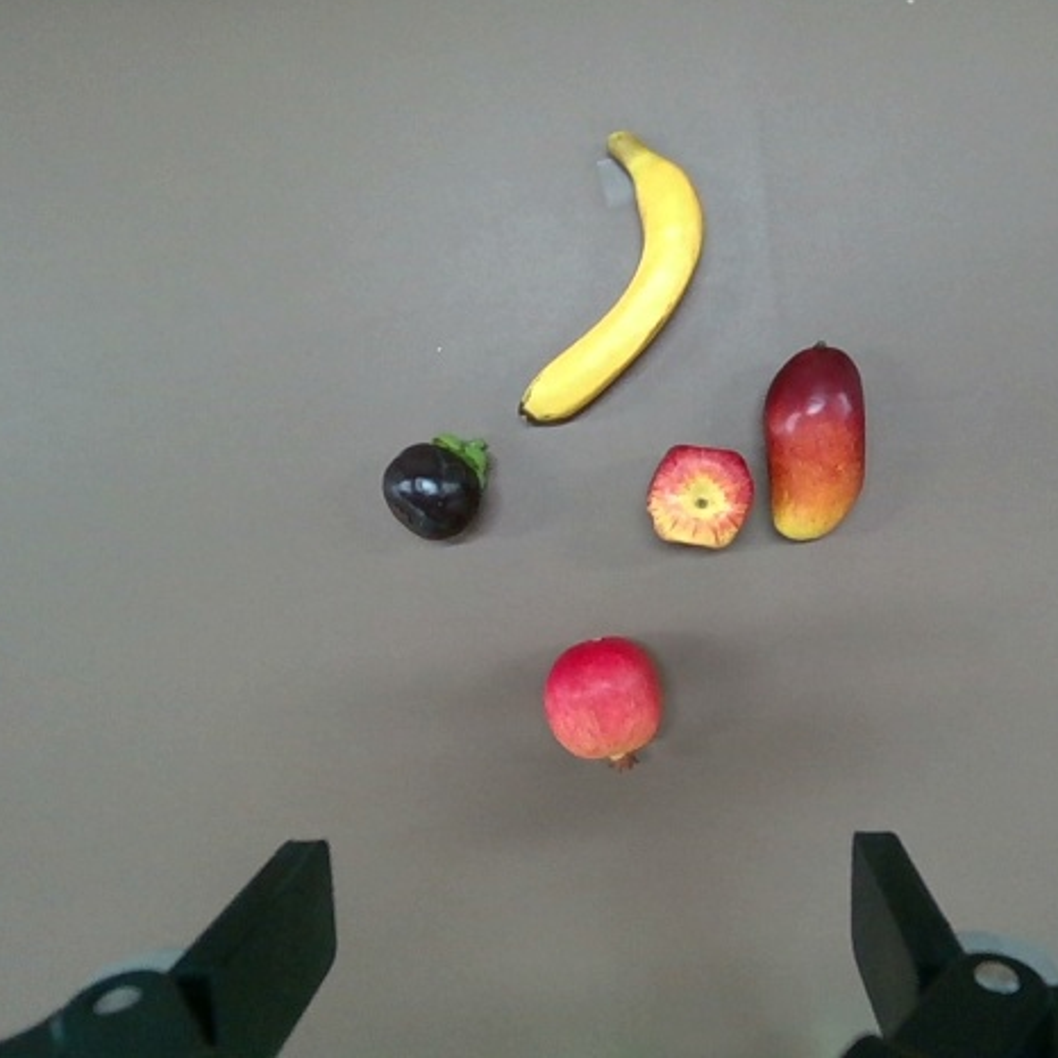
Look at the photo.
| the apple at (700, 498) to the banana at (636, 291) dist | 0.135m |
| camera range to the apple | 0.532m |
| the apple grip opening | 0.060m |
